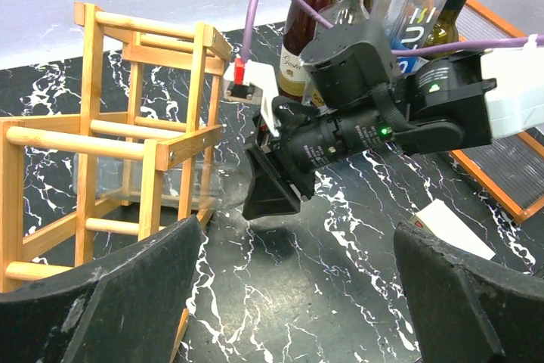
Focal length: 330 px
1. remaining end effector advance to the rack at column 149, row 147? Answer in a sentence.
The forward offset of the rack at column 149, row 147 from the gripper's fingertips along the gripper's pointing direction is 8.7cm.
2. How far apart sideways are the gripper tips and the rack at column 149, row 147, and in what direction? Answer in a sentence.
I need to move sideways to line up with the rack at column 149, row 147, and the move is 10.6cm left.
